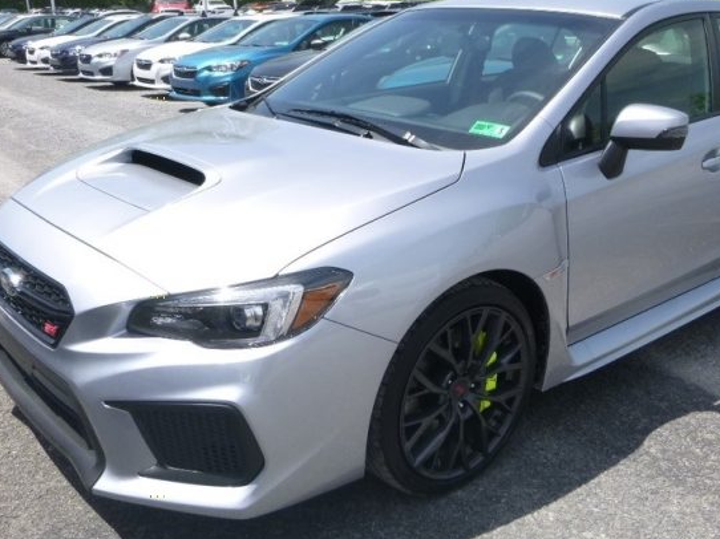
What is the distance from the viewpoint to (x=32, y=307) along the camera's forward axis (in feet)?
8.53

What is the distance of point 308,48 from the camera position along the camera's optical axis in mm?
12696

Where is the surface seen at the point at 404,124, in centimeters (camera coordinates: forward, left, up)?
(314, -17, 57)

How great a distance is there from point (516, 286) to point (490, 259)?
27cm

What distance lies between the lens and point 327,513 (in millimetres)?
2800

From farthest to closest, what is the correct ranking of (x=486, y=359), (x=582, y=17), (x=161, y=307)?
(x=582, y=17) → (x=486, y=359) → (x=161, y=307)

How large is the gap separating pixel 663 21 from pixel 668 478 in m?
1.91

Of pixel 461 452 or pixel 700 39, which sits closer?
pixel 461 452

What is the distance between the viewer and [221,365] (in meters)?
2.26

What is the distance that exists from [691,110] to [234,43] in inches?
421

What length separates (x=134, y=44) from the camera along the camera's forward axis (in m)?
16.7

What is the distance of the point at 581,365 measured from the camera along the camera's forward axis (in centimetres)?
310

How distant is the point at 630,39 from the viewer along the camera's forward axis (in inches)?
127

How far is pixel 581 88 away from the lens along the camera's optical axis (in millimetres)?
3030

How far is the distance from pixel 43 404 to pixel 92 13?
2990 cm

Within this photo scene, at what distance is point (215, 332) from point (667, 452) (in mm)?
1829

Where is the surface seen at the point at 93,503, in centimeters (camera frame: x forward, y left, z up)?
(288, 90, -80)

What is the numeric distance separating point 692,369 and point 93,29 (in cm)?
2129

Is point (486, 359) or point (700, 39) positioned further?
point (700, 39)

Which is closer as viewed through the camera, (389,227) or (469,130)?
(389,227)

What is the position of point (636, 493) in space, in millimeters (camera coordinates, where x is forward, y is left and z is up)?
(2833, -972, -784)

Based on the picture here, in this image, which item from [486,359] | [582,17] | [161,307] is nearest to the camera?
[161,307]

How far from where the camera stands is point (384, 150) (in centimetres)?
290
